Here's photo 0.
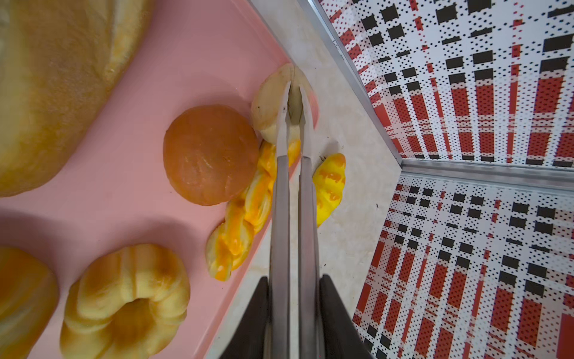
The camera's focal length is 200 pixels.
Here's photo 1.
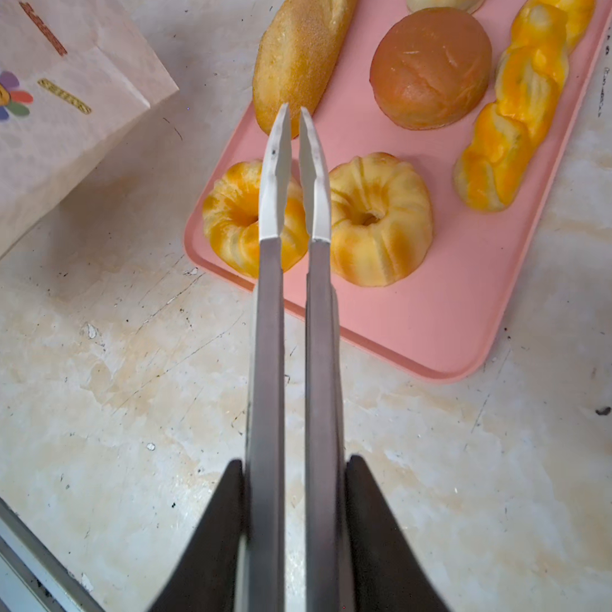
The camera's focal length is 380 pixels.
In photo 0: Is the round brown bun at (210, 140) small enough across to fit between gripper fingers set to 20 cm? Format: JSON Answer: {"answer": true}
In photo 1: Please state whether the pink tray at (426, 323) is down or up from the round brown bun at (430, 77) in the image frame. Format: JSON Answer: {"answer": "down"}
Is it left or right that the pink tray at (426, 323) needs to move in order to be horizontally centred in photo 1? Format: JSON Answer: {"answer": "left"}
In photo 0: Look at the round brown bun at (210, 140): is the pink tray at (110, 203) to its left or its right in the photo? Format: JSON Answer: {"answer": "left"}
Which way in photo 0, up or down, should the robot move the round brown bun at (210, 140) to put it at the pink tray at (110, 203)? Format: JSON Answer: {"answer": "down"}
